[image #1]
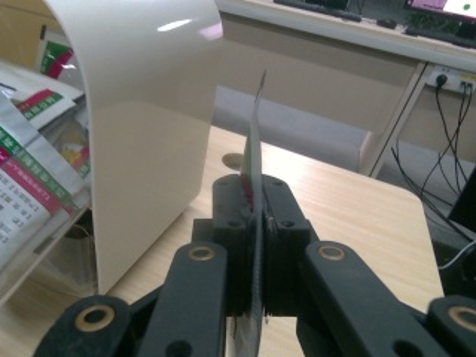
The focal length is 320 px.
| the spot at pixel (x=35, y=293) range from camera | 9.1 inches |
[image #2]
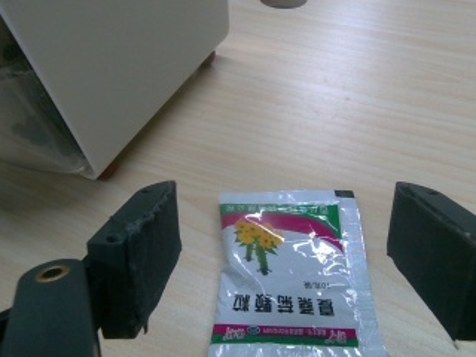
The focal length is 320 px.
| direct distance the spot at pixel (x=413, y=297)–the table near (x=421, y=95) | 6.0 inches |
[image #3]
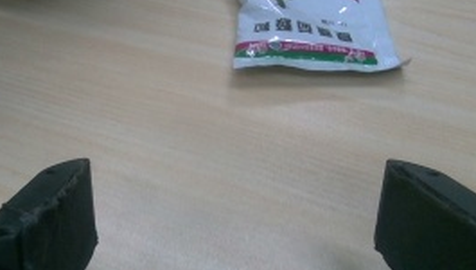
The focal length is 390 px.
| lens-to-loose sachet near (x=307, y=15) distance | 7.0 inches |
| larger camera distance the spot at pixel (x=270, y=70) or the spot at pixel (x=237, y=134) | The spot at pixel (x=270, y=70) |
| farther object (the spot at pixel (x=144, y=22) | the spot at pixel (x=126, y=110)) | The spot at pixel (x=144, y=22) |
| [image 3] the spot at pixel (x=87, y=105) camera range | 5.9 inches |
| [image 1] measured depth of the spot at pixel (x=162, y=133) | 8.4 inches |
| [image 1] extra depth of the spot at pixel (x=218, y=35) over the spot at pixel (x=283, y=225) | 6.4 inches |
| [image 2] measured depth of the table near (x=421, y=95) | 8.9 inches |
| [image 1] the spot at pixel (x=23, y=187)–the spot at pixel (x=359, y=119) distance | 59.2 inches |
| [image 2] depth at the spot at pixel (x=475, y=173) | 7.1 inches |
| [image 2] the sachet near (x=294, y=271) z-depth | 5.5 inches |
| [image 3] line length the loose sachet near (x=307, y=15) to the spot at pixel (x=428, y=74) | 2.2 inches |
